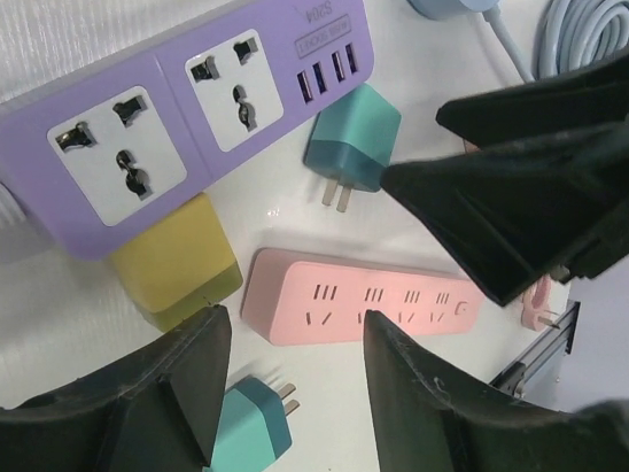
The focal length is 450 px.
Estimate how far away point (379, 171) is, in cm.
23.8
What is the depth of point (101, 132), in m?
0.135
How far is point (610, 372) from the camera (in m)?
0.706
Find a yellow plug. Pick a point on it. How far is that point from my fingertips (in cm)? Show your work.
Where the fingertips would meet: at (294, 315), depth ≈ 15.0 cm
Yellow plug: at (171, 268), depth ≈ 16.7 cm
Ahead = object depth − fingertip depth = 16.7 − 15.0 = 1.7 cm
Right of the fingertips ≈ -4.6 cm
Down from the fingertips ≈ -1.5 cm
Total distance = √(ahead² + right² + down²) = √(1.7² + (-4.6)² + (-1.5)²) = 5.1 cm
